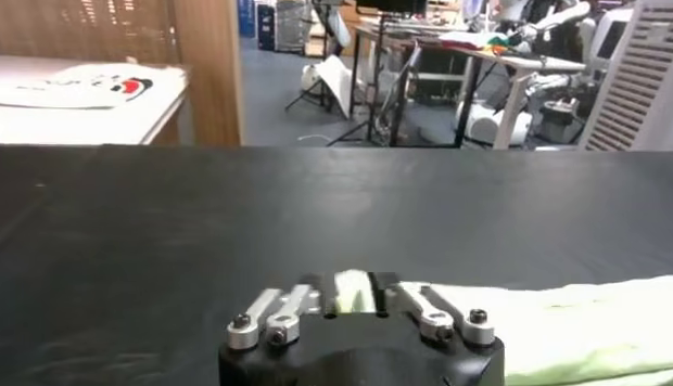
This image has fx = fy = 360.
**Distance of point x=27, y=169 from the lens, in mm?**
Depth: 404 millimetres.

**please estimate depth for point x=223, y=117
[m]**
Maybe 0.954 metres.

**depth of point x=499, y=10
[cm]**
Approximately 259.8 centimetres.

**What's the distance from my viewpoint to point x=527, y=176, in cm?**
49.7 centimetres from the camera.

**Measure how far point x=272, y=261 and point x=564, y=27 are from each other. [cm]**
My estimate is 285.3 centimetres.

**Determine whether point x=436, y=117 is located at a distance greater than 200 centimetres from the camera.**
Yes

